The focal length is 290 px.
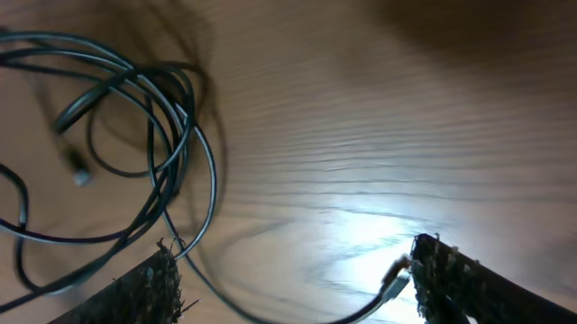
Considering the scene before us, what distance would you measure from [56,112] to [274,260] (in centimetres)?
27.1

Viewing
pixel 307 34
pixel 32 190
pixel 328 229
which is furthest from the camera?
pixel 32 190

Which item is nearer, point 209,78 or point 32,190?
point 209,78

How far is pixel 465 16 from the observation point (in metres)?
0.149

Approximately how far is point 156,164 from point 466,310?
0.827ft

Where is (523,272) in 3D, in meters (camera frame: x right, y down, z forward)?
(0.137, 0.064, 0.167)

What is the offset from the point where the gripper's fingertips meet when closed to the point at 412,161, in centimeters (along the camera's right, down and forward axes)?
(7.6, -3.4, 8.1)

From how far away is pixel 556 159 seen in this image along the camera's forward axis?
0.486 feet

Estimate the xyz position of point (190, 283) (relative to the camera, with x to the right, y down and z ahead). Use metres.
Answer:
(-0.093, 0.119, 0.283)

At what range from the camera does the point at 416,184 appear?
17.9cm

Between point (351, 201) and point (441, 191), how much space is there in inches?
2.17

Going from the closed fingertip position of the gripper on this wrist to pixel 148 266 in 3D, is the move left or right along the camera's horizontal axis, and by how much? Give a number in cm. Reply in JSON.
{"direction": "left", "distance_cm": 3.7}

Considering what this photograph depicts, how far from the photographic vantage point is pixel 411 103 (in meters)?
0.168

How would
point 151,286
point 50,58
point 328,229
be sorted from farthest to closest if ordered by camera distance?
point 50,58 → point 328,229 → point 151,286

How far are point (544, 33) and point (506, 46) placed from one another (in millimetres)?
15

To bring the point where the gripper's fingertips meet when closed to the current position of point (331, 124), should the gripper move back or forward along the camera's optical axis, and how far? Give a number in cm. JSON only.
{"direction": "forward", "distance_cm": 9.5}

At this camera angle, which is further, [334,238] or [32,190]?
[32,190]

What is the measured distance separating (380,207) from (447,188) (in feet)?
0.135

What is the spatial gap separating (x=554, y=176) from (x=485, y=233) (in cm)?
4.6

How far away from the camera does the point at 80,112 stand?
280mm

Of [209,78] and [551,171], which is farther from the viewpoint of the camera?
[209,78]

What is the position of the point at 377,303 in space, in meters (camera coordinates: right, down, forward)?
(0.066, 0.103, 0.209)

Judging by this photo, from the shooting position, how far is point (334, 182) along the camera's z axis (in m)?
0.199

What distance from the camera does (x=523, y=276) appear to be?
16.8 cm

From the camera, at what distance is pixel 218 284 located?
0.882 feet

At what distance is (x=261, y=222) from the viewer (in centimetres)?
23.2

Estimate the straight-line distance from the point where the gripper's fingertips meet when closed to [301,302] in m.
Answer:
0.163
